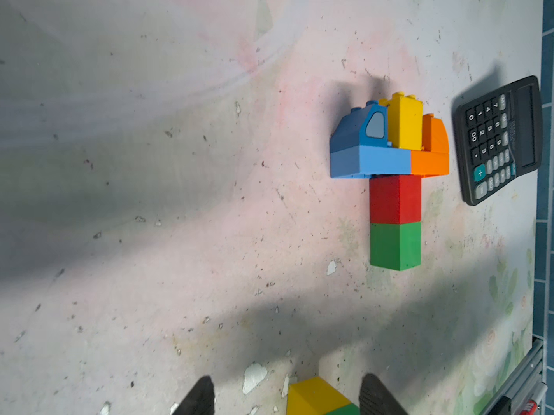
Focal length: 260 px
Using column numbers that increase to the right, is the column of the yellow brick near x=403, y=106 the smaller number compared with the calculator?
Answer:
yes
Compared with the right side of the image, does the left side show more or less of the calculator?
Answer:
less
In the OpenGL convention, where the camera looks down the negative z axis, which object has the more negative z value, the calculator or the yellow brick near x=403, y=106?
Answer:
the calculator
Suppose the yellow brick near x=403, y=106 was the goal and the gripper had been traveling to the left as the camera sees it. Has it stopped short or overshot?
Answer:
overshot
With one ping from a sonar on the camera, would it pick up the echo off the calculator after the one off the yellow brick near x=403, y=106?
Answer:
yes
